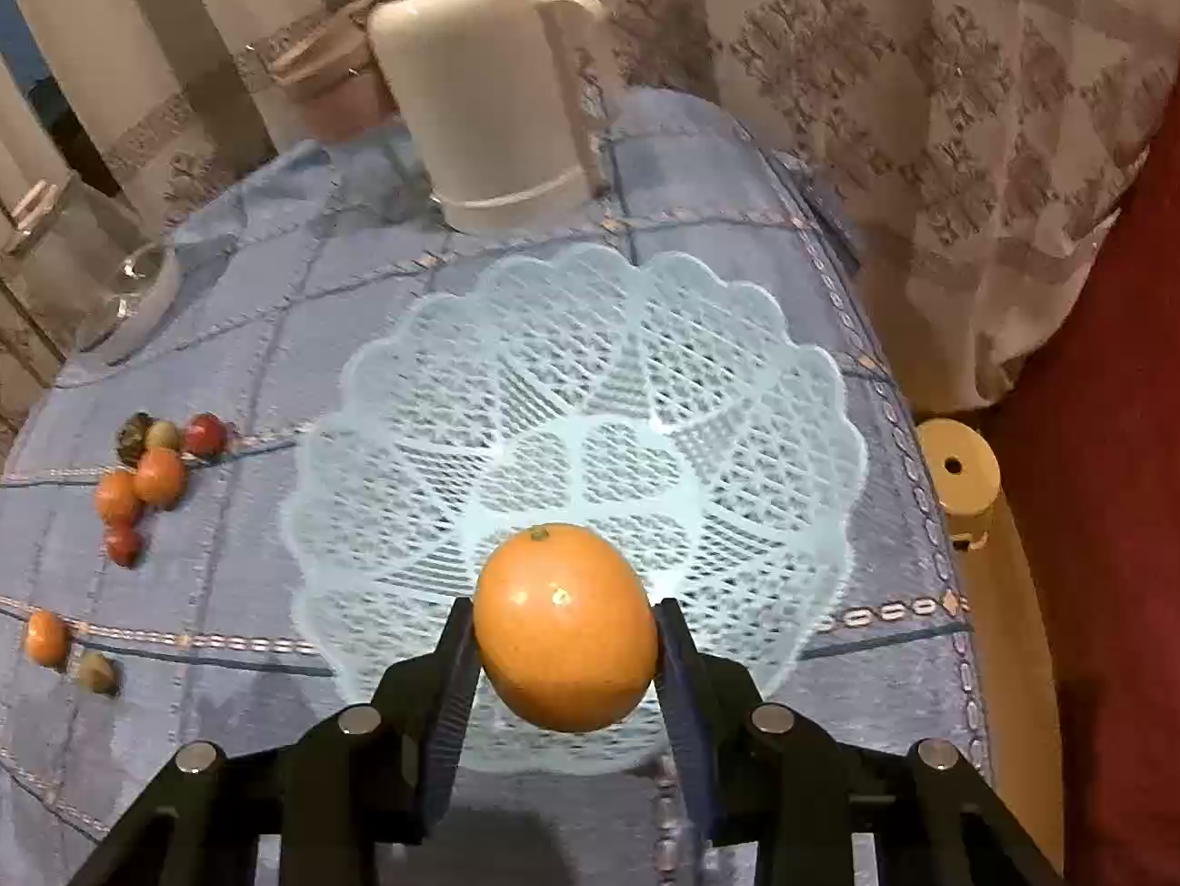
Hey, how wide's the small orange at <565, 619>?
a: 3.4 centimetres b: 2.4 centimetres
a: 3.4 centimetres
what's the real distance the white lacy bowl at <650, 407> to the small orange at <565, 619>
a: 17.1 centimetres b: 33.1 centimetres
a: 17.1 centimetres
